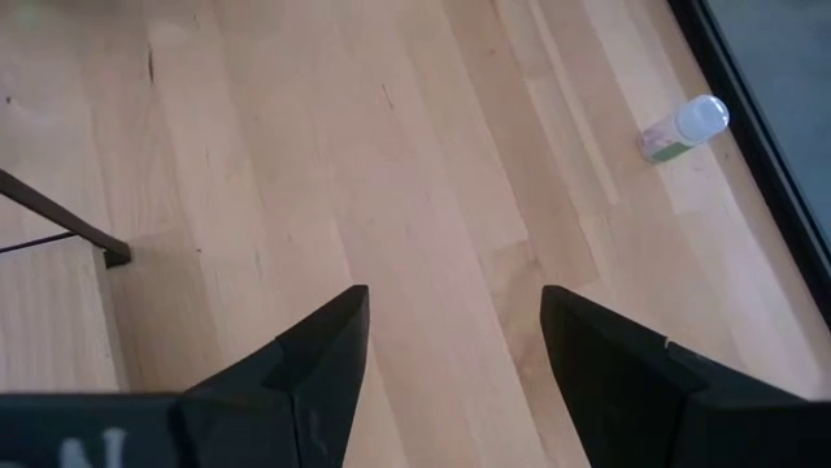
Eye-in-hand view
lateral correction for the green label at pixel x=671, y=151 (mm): right 204
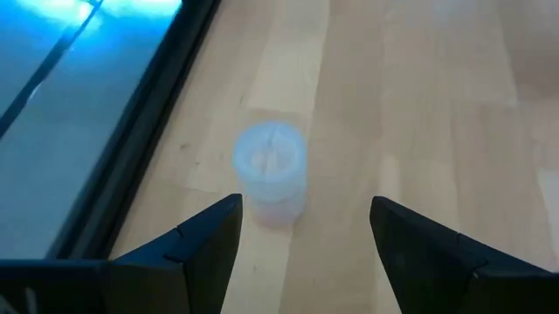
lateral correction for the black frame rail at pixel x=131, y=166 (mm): left 102
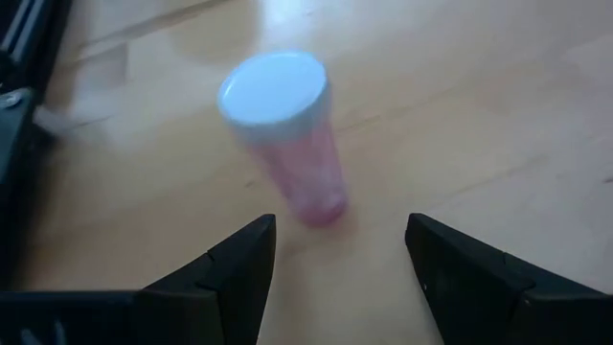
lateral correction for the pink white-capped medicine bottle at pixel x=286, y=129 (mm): left 15
